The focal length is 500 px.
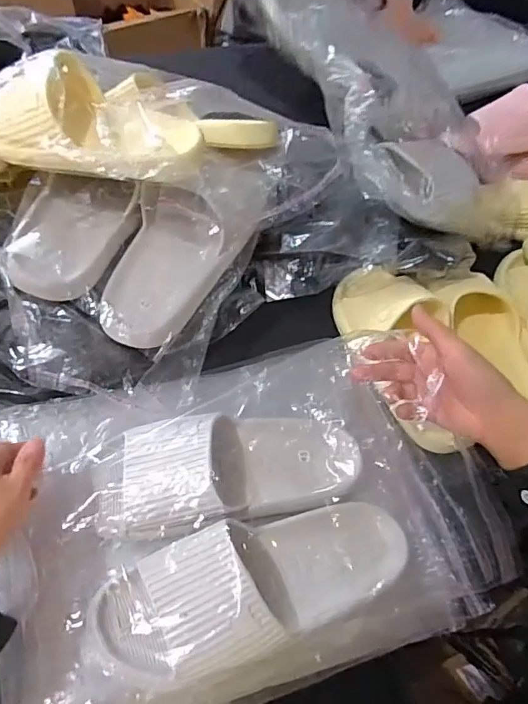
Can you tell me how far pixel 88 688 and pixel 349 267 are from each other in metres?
0.480

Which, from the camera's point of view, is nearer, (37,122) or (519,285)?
(37,122)

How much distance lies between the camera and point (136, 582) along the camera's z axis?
367 millimetres

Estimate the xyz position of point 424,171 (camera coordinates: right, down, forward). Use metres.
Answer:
(0.164, -0.183, 0.555)

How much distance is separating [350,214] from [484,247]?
0.250 meters

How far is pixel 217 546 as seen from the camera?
365mm

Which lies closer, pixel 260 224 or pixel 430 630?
pixel 430 630

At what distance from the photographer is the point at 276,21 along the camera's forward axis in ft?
1.949

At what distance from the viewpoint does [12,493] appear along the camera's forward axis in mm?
344

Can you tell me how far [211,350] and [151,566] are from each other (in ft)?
0.836

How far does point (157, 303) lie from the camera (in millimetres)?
507

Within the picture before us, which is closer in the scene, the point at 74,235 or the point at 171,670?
the point at 171,670

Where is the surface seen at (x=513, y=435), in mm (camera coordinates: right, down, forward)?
(199, 69, 406)

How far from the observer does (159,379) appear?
0.487m

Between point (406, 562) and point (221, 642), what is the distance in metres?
0.174

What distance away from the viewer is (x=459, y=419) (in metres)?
0.441

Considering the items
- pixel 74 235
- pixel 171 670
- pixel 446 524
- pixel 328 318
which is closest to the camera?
pixel 171 670

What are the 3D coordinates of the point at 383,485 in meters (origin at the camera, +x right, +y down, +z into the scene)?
(0.117, 0.132, 0.487)

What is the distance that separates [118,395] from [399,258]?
0.338 metres

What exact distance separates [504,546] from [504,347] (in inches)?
11.54

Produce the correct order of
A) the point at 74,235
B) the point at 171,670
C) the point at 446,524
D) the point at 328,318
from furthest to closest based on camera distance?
1. the point at 328,318
2. the point at 74,235
3. the point at 446,524
4. the point at 171,670

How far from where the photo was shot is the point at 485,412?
0.420 m

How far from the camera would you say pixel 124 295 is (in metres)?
0.516
